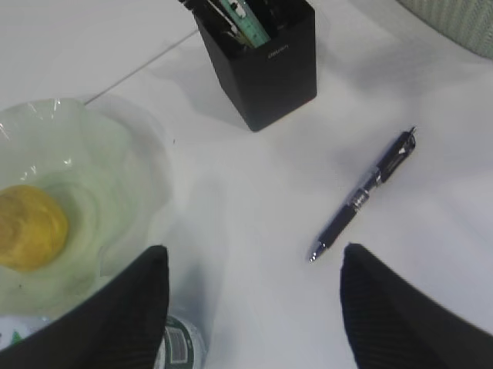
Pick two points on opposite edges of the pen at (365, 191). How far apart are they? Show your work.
Real size ≈ 14.0 cm
Edges: (309, 259), (414, 134)
Apparent size = √((414 − 309)² + (259 − 134)²) = 163 px
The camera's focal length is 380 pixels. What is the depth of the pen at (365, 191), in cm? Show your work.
Distance from the camera = focal length × real size ÷ apparent size = 380 × 14.0 ÷ 163 = 32.6 cm
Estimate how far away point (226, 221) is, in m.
0.336
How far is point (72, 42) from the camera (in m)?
0.465
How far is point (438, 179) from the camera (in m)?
0.317
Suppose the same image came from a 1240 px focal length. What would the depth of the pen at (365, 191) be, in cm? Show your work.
Distance from the camera = focal length × real size ÷ apparent size = 1240 × 14.0 ÷ 163 = 106.5 cm
